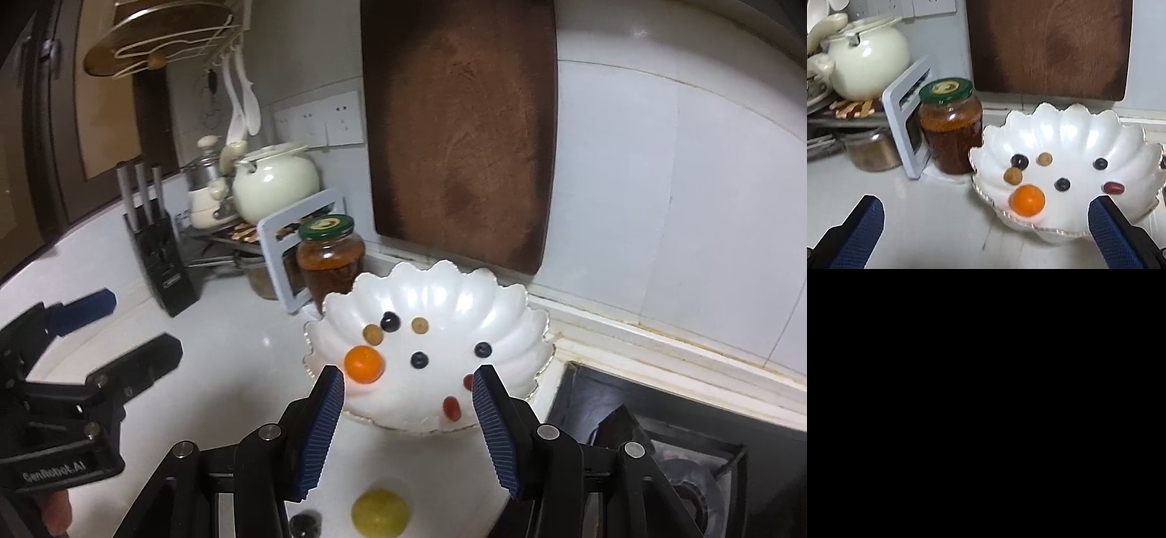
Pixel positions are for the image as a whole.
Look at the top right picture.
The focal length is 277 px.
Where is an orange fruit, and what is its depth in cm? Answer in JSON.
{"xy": [1028, 200], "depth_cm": 33.8}
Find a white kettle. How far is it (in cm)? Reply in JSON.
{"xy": [866, 58], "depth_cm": 39.5}
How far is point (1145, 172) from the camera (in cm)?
35.4
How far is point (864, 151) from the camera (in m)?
0.45
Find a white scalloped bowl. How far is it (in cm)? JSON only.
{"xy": [1083, 127], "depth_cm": 46.9}
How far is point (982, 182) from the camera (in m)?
0.36
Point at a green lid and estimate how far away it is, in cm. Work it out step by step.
Location: (947, 91)
Opposite edges: (919, 94), (973, 87)
Size in pixels = sqrt((973 - 919)^2 + (94 - 87)^2) = 54 px
True size: about 8.1 cm
Distance from the camera = focal length * true size / size in pixels = 277 * 8.1 / 54 = 41.5 cm
